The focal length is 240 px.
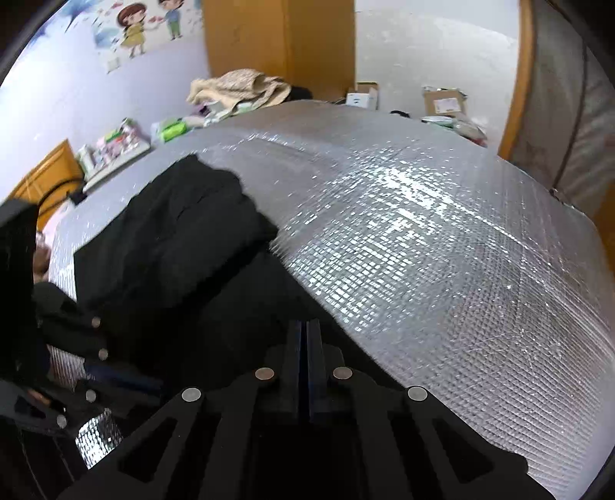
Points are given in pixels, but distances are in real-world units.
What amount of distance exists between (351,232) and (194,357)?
0.151m

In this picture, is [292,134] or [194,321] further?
[292,134]

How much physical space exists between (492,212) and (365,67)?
1.427 metres

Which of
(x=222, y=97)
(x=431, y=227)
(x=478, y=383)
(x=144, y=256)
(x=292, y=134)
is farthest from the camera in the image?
(x=222, y=97)

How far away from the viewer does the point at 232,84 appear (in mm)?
731

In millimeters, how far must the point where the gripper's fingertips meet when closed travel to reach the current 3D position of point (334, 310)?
30

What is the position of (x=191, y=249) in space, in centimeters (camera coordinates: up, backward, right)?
(1.1, -15.2, -8.0)

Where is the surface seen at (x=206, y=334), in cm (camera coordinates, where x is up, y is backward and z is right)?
(-4.2, -13.3, -6.1)

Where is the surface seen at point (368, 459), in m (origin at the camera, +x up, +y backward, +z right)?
(-0.045, -0.040, 0.014)

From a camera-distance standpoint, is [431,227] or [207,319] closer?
[207,319]

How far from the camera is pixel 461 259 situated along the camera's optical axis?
172 millimetres

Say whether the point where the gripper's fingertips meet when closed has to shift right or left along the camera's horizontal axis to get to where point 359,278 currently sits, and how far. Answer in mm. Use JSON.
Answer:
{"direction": "right", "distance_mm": 37}

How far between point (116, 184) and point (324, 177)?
402 millimetres

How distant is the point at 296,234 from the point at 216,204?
7.1 centimetres

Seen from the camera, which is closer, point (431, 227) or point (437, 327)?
point (437, 327)

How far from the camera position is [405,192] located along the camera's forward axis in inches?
9.18

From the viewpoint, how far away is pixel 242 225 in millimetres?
162

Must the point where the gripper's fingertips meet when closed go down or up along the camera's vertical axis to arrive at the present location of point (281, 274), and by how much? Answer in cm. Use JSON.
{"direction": "up", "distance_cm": 3.0}

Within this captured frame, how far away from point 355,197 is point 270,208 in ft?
0.278

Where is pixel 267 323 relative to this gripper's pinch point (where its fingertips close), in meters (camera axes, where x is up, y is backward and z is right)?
(0.002, -0.007, -0.024)

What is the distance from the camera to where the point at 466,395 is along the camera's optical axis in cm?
10.6

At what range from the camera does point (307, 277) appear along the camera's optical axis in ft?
0.560

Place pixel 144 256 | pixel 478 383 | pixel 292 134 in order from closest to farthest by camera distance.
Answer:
pixel 478 383
pixel 144 256
pixel 292 134

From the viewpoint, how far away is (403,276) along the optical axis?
6.50 inches

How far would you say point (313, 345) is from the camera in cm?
9.3

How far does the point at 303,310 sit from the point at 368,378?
74 millimetres

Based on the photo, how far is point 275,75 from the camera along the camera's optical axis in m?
0.897
